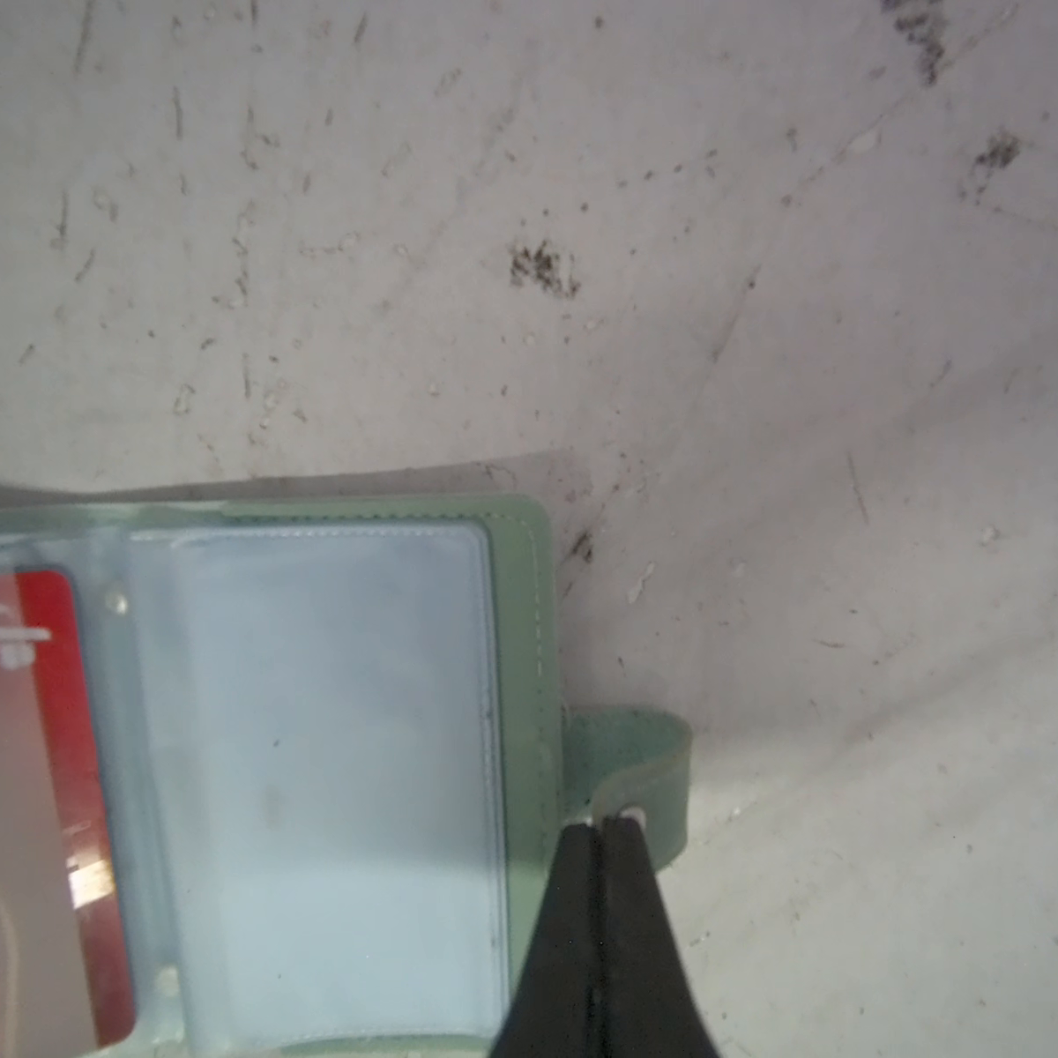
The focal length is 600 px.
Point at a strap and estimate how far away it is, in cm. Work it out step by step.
Location: (626, 747)
Endpoints: (564, 784), (688, 790)
Size in the image = sqrt((688 - 564)^2 + (790 - 784)^2) = 124 px
Real size ≈ 2.6 cm
Distance from the camera = focal length * real size / size in the image = 600 * 2.6 / 124 = 12.6 cm
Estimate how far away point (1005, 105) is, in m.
0.11
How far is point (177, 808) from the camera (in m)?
0.12
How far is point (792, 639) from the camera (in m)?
0.12
